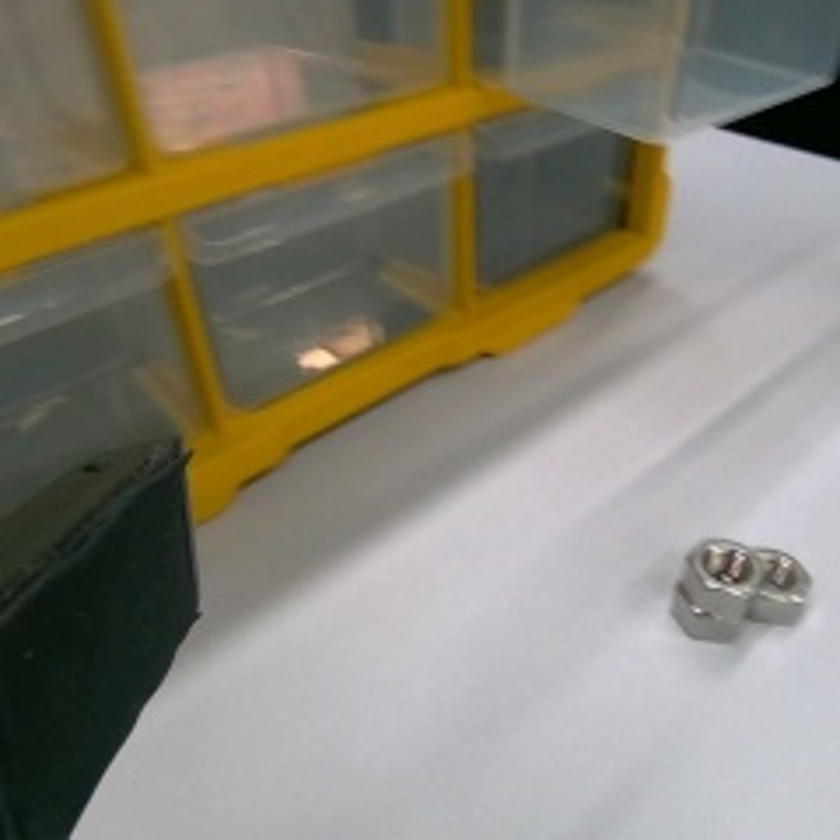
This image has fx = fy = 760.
The physical width of the nuts comes out to 3.8 centimetres.
